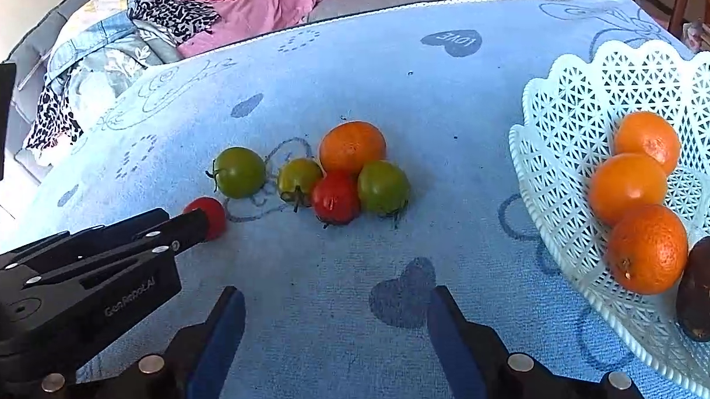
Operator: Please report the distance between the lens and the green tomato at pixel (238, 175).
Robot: Approx. 8.8 inches
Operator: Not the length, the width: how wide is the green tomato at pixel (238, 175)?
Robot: Approx. 1.4 inches
